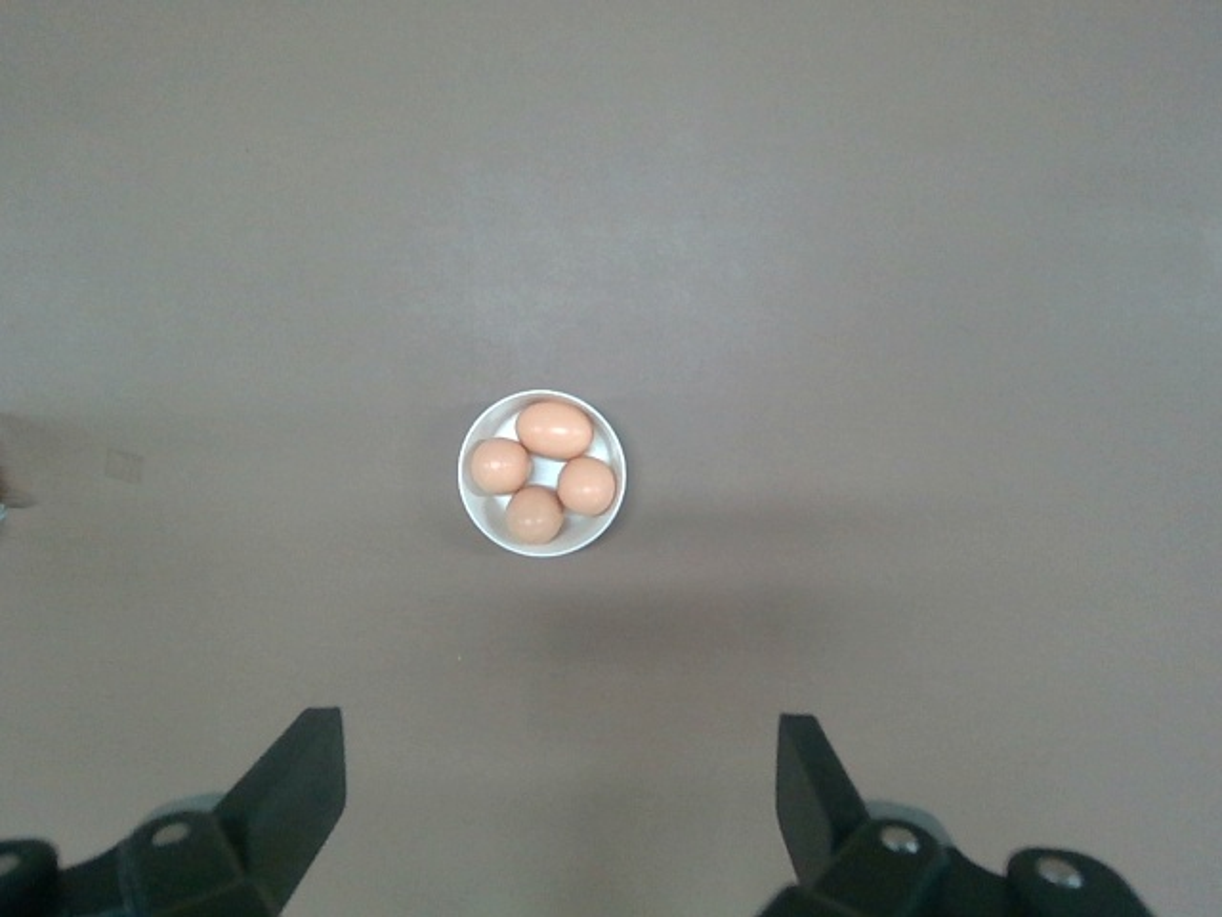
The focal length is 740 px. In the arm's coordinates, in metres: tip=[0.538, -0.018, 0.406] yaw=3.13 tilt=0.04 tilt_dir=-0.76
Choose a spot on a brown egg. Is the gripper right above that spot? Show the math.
Brown egg: at (587, 482)
Going straight down, the gripper lands at: (609, 499)
Gap right in the picture ≈ -0.016 m
Gap up in the picture ≈ 0.013 m
Picture right, in the arm's axes = (cos(yaw), sin(yaw)) = (cos(3.13), sin(3.13)) = (-1.000, 0.012)
Picture up, in the arm's axes = (-sin(yaw), cos(yaw)) = (-0.012, -1.000)
Move = gap right × picture right + gap up × picture up = -0.016 × (-1.000, 0.012) + 0.013 × (-0.012, -1.000) = (0.016, -0.013) m
New position = tip + move = (0.538, -0.018) + (0.016, -0.013) = (0.554, -0.031) m
Distance to move = √(0.016² + (-0.013)²) = 0.021 m
Lined up (within 0.02 m)? 0.021 ≥ 0.02, so no
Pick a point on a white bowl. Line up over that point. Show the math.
White bowl: at (485, 511)
Going straight down, the gripper lands at: (609, 499)
Gap right in the picture ≈ -0.091 m
Gap up in the picture ≈ -0.009 m
Picture right, in the arm's axes = (cos(yaw), sin(yaw)) = (cos(3.13), sin(3.13)) = (-1.000, 0.012)
Picture up, in the arm's axes = (-sin(yaw), cos(yaw)) = (-0.012, -1.000)
Move = gap right × picture right + gap up × picture up = -0.091 × (-1.000, 0.012) + (-0.009) × (-0.012, -1.000) = (0.091, 0.008) m
New position = tip + move = (0.538, -0.018) + (0.091, 0.008) = (0.629, -0.010) m
Distance to move = √(0.091² + 0.008²) = 0.091 m
Lined up before moving (within 0.02 m)? 0.091 ≥ 0.02, so no
